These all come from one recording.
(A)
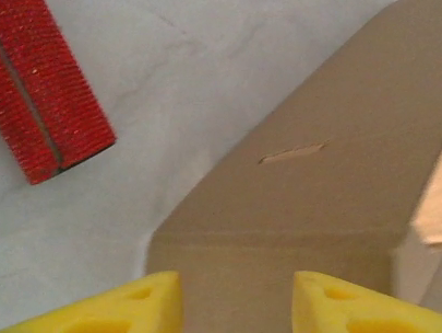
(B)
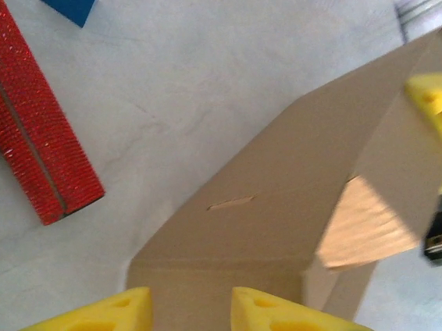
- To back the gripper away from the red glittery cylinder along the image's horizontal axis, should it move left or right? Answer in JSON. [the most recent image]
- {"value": "right"}
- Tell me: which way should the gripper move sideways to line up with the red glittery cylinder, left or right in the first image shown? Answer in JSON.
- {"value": "left"}
